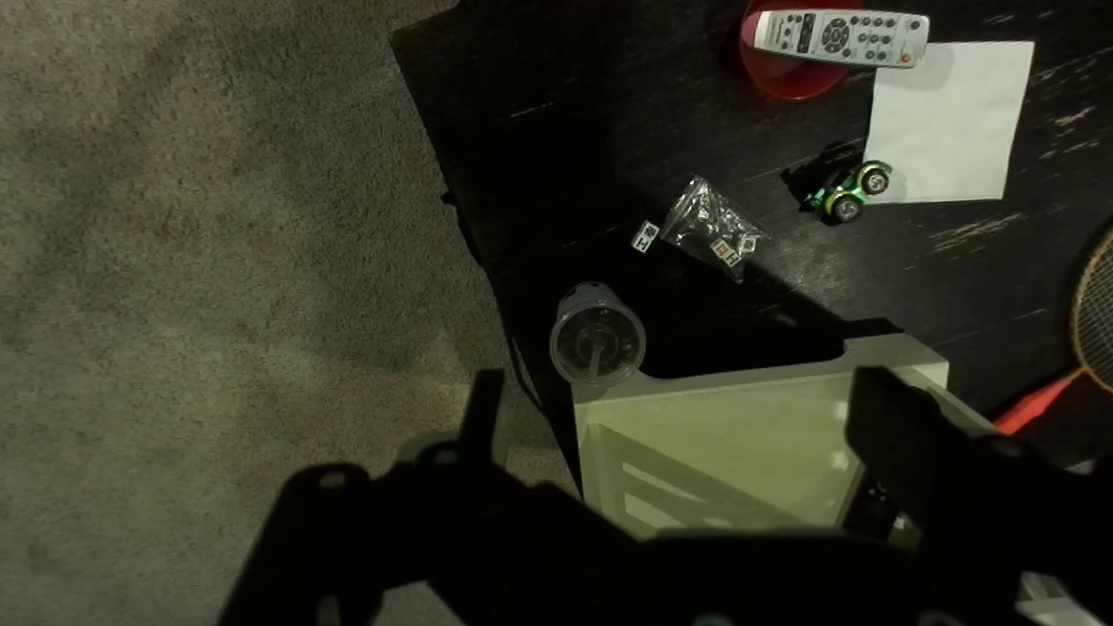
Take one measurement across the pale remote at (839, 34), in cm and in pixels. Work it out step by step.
Real span ≈ 16.7 cm
Edges: (743, 26), (926, 43)
Apparent span = √((926 - 743)² + (43 - 26)²) = 184 px
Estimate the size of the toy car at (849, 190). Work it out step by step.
Real span ≈ 7.8 cm
Edges: (823, 217), (879, 161)
Apparent span = √((879 - 823)² + (217 - 161)²) = 79 px
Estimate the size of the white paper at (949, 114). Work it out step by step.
Real span ≈ 16.8 cm
Edges: (949, 43), (949, 200)
Apparent span = 200 - 43 = 157 px
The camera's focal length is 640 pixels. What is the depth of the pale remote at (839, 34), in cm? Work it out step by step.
Depth = focal length × real span / apparent span = 640 × 16.7 / 184 = 58.1 cm
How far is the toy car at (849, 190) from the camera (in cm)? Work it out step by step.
Depth = focal length × real span / apparent span = 640 × 7.8 / 79 = 63.2 cm
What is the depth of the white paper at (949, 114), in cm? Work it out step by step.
Depth = focal length × real span / apparent span = 640 × 16.8 / 157 = 68.5 cm
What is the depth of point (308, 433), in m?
1.29
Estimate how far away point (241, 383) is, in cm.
124.1
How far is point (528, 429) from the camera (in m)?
1.38
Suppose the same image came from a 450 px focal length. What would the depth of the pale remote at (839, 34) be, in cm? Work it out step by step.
Depth = focal length × real span / apparent span = 450 × 16.7 / 184 = 40.8 cm
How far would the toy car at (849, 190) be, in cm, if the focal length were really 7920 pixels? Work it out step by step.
Depth = focal length × real span / apparent span = 7920 × 7.8 / 79 = 782.0 cm
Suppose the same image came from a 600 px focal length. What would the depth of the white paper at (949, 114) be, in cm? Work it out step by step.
Depth = focal length × real span / apparent span = 600 × 16.8 / 157 = 64.2 cm
